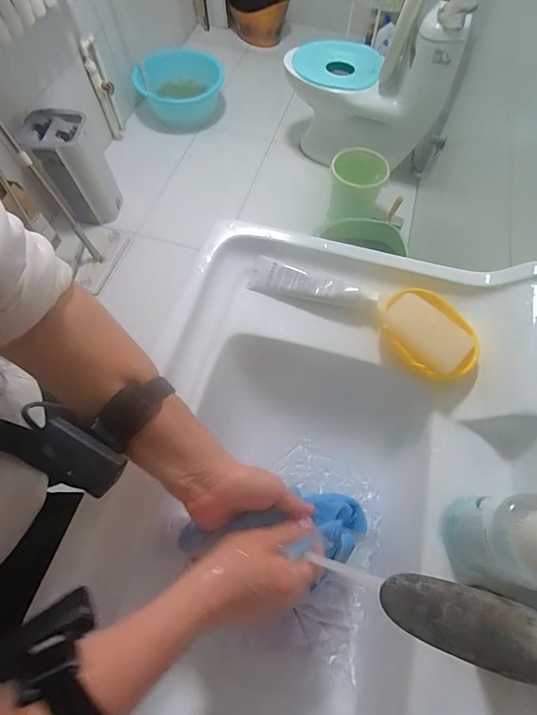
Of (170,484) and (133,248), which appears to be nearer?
(170,484)

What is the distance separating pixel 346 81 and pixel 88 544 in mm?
1782

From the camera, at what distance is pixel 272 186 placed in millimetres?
2115

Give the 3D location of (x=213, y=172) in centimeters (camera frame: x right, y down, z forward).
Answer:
(-35.7, -120.5, 232.1)

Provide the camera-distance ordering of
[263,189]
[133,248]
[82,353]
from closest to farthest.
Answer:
1. [82,353]
2. [133,248]
3. [263,189]

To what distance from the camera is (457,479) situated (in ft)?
1.434

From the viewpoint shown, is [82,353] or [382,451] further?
[382,451]

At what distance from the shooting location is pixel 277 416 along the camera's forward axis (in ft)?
1.708

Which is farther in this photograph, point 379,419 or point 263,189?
point 263,189

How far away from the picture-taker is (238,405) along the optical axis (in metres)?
0.519

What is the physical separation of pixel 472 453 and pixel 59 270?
18.44 inches

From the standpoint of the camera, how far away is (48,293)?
28.9cm

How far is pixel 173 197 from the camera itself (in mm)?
2420

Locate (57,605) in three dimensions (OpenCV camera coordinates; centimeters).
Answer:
(-17.2, 20.3, 30.6)

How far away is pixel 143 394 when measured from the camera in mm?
317

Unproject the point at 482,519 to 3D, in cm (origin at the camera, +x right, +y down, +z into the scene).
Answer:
(18.7, 14.2, 31.1)

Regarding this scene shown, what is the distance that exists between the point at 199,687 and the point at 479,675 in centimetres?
29.1

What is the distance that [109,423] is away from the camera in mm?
309

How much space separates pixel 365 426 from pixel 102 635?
353 millimetres

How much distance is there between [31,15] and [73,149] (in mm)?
422

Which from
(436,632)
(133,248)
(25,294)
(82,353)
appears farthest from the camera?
(133,248)

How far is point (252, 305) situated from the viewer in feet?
1.667

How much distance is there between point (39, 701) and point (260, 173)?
236.1 centimetres
